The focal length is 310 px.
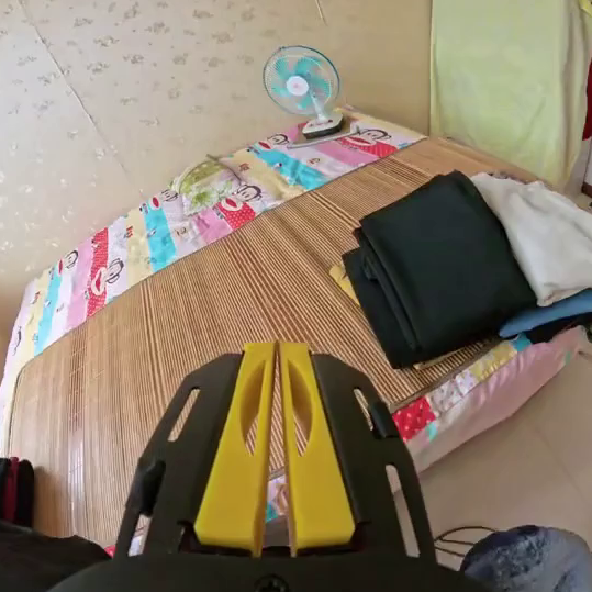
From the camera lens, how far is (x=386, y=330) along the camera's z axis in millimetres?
458

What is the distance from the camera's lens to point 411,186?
2.485 ft

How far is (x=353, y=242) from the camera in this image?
676mm

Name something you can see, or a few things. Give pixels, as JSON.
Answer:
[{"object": "striped woven bamboo mat", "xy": [183, 332]}, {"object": "folded black pants", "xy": [439, 266]}, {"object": "colourful cartoon-print sheet", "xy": [107, 249]}, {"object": "white garment", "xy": [557, 238]}, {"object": "pale green cloth", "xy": [502, 35]}, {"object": "small teal desk fan", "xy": [302, 85]}]

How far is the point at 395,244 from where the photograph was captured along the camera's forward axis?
19.17 inches

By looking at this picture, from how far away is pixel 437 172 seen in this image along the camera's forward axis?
0.770 m

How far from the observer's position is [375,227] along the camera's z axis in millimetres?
523
